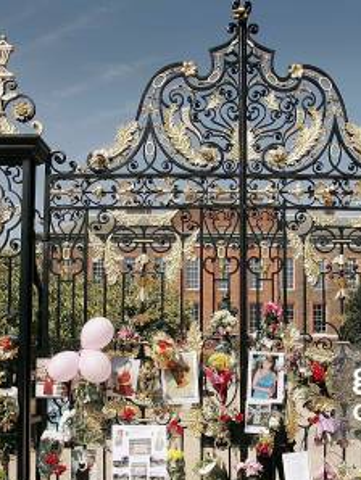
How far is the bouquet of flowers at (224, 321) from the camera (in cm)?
633.6
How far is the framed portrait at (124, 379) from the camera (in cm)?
625.4
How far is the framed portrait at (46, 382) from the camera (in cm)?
630.9
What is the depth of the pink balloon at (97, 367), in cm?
589.8
